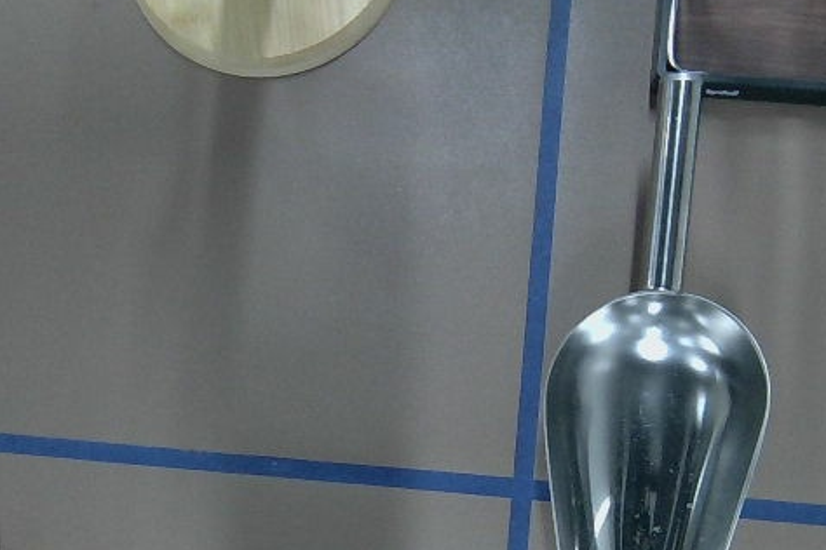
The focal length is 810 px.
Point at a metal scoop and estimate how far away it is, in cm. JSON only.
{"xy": [657, 382], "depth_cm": 35.3}
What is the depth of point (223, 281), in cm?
41.4
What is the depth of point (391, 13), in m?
0.419
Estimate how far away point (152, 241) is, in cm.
41.8
